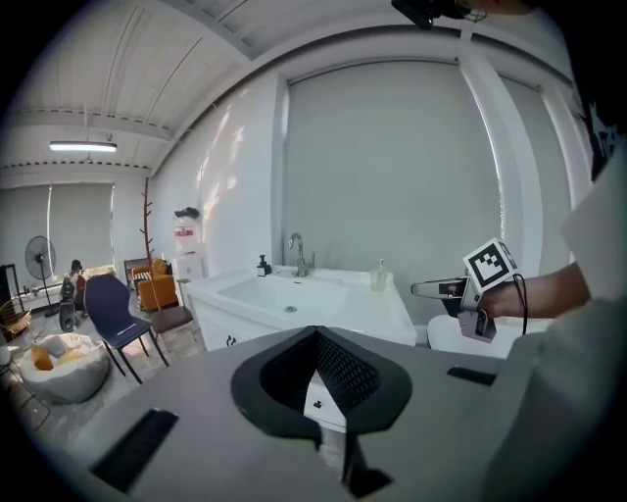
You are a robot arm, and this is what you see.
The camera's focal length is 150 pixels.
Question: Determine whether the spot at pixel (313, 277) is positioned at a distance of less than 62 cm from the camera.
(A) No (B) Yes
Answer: A

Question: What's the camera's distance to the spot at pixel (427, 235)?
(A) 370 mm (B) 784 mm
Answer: B

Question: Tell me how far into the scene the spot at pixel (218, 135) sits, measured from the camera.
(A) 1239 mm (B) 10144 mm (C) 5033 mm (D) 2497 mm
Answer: A

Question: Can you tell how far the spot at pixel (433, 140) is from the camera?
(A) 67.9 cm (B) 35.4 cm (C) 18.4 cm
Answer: A

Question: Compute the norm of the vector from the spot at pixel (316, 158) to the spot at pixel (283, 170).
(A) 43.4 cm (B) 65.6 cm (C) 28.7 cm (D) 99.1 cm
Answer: C

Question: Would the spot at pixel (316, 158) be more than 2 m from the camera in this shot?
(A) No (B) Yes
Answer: A

